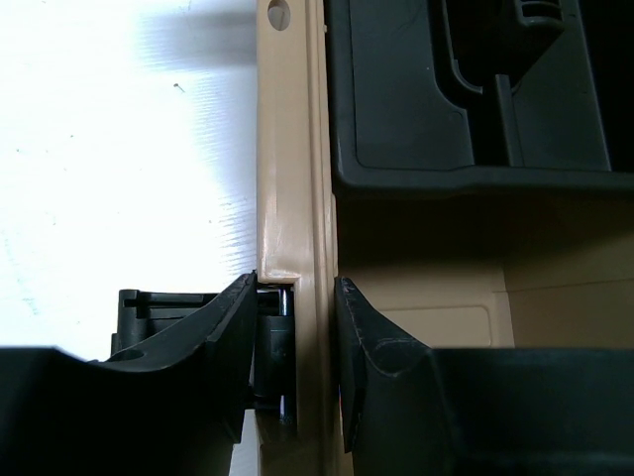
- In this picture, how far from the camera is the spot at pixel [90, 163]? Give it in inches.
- 11.4 in.
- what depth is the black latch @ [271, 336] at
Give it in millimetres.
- 137 mm.
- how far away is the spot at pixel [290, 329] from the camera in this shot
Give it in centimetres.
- 13.8 cm.
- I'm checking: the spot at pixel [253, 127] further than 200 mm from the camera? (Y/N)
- Y.
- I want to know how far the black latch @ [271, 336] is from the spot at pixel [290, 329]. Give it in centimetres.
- 0.7 cm.
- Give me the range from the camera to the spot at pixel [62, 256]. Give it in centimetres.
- 27.3 cm.
